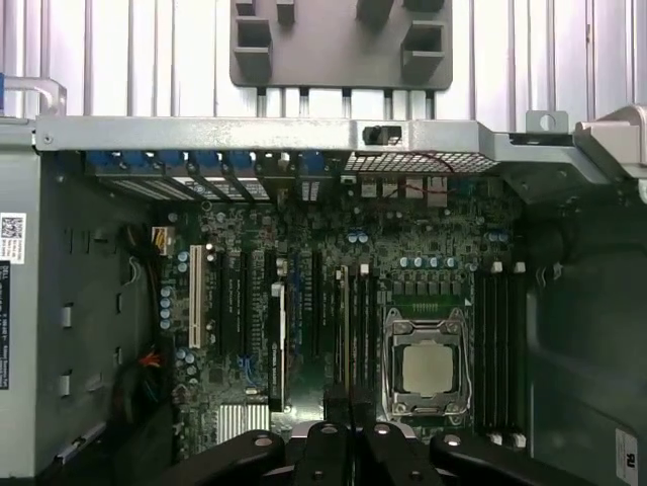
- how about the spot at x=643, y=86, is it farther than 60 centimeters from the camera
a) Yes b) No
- b
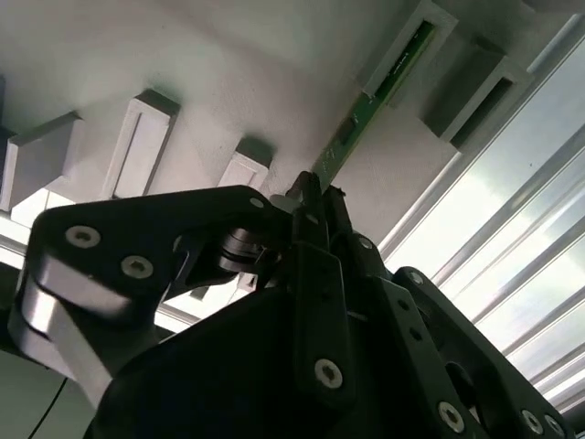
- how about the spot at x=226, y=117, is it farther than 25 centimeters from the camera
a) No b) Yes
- a
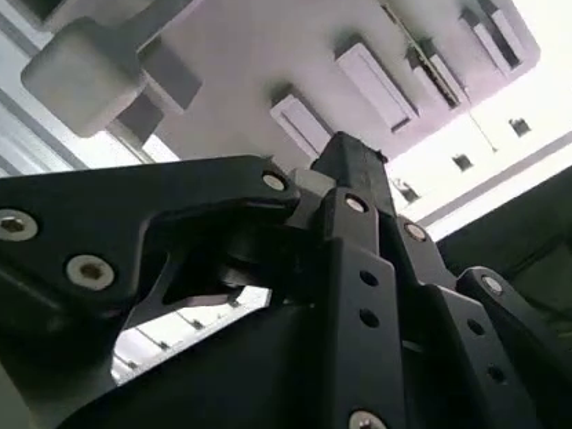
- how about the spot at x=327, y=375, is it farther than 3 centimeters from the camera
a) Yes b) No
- a
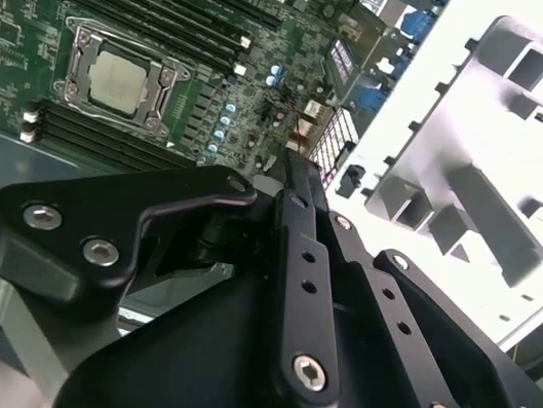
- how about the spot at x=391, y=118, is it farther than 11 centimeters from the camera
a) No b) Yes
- b
